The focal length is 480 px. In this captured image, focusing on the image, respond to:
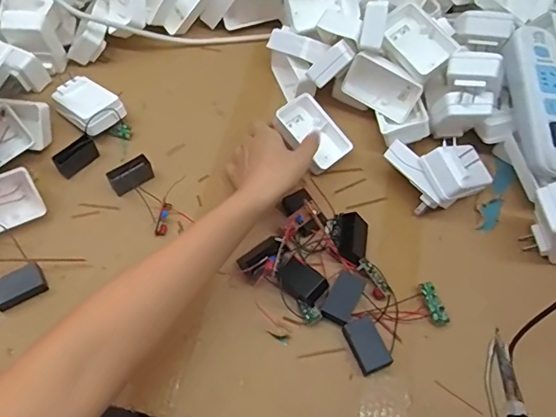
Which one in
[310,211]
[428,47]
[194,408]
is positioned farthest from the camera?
[428,47]

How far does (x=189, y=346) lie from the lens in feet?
1.548

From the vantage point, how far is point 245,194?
1.480ft

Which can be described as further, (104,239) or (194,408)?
(104,239)

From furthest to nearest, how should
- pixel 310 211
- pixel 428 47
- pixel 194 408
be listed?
pixel 428 47 → pixel 310 211 → pixel 194 408

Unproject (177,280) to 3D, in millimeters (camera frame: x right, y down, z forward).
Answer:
(-84, 60, 404)

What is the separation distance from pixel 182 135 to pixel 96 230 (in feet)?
0.524

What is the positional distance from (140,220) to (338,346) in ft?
0.842

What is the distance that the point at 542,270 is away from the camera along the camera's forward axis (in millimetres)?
519

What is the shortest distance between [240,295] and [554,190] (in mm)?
329

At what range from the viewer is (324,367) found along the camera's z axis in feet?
1.520

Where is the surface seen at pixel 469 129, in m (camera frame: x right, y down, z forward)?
(0.236, -0.098, 0.602)

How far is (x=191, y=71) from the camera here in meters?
0.679

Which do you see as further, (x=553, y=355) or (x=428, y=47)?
(x=428, y=47)

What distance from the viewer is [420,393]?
0.450 meters

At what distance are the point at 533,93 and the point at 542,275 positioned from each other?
0.196 meters

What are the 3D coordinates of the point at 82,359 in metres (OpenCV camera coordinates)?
(-0.137, 0.105, 0.336)

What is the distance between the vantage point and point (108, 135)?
599mm

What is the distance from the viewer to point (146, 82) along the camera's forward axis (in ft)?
2.174

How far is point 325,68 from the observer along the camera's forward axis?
1.844 feet

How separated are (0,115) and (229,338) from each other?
36.1cm

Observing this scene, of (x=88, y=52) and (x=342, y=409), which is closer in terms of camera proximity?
(x=342, y=409)

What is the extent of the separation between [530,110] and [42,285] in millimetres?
547
